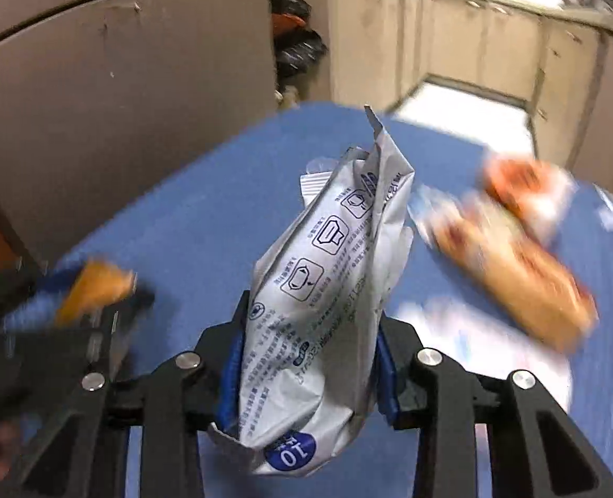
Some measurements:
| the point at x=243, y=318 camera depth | 4.0 inches. |
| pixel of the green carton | Can't see any green carton. |
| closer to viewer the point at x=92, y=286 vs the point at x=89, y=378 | The point at x=89, y=378. |
